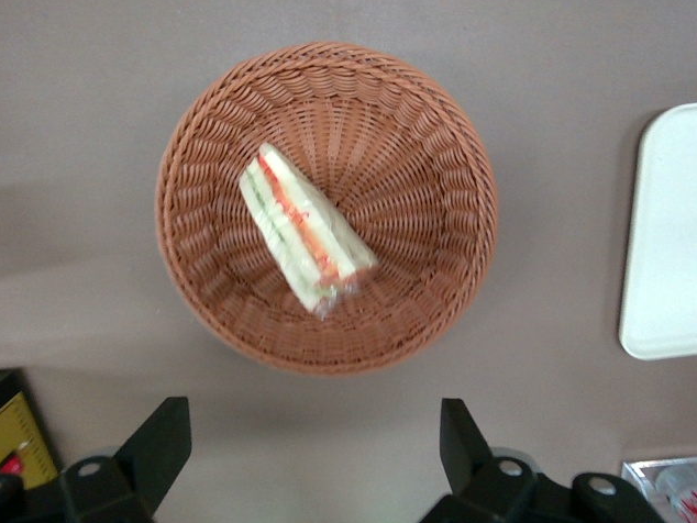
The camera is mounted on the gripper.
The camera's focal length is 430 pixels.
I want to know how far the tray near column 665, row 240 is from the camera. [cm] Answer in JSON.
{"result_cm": 42.8}
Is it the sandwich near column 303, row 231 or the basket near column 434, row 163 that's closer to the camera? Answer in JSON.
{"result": "sandwich"}
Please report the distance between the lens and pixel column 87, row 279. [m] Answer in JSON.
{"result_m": 0.441}
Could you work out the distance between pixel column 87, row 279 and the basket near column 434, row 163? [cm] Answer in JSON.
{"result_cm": 37.0}
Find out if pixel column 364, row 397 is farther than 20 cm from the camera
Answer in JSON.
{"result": true}
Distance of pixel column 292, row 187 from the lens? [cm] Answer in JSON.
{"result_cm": 33.8}
